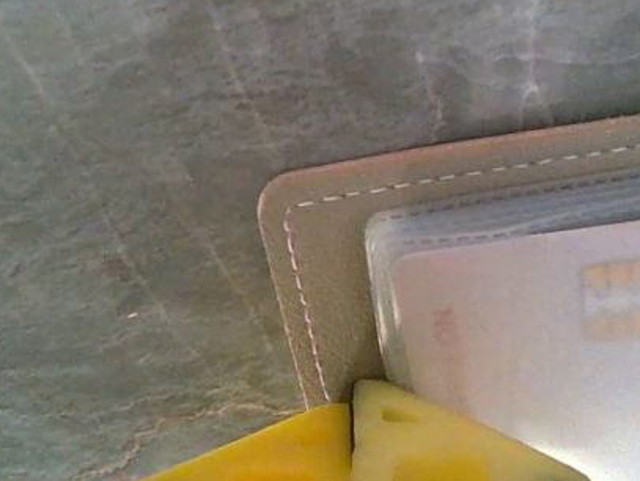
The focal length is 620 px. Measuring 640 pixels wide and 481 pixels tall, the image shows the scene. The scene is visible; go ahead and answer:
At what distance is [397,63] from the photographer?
73mm

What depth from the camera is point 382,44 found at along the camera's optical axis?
71mm

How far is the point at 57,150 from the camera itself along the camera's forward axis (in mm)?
75

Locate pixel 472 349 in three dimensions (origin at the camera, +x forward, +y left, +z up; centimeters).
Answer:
(8.4, -2.1, -1.5)

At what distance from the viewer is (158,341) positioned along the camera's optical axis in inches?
3.55

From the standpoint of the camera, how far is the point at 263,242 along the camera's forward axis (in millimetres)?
83

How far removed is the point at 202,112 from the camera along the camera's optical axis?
7.4 cm

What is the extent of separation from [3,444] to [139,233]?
43 mm

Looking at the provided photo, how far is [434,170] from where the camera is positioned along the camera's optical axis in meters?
0.08

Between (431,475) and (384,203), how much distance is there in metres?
0.03

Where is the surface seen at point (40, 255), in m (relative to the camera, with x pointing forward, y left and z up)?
(0.082, 0.036, -0.002)

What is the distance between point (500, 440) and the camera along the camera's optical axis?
0.244 feet

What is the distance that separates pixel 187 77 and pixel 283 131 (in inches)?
0.51

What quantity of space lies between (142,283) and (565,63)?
0.06 metres

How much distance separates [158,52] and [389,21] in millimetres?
27

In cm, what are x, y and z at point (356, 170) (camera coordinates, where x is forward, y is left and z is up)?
(7.9, -0.5, 0.9)

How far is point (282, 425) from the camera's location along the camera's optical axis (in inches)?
3.25

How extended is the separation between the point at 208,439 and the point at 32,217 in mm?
44
